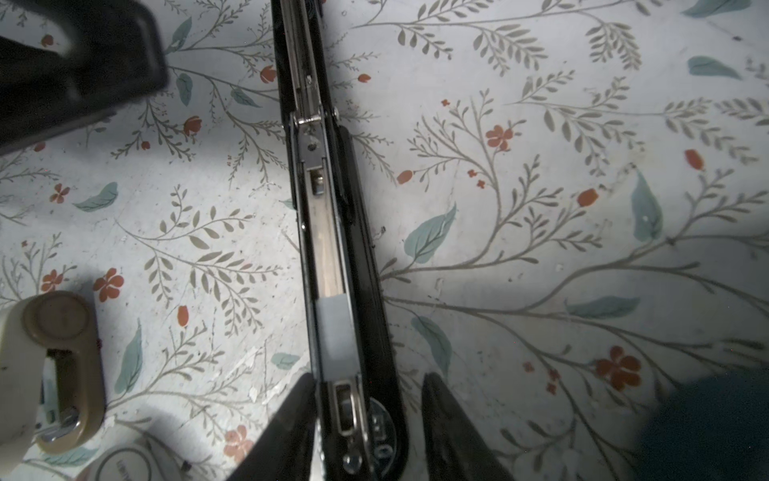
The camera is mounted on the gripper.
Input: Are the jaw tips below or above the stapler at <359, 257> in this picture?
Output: Below
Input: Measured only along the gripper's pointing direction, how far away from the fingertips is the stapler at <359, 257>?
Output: Approximately 4.4 cm
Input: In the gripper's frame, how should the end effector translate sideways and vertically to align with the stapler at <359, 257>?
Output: Left: 0.4 cm, then up: 2.3 cm
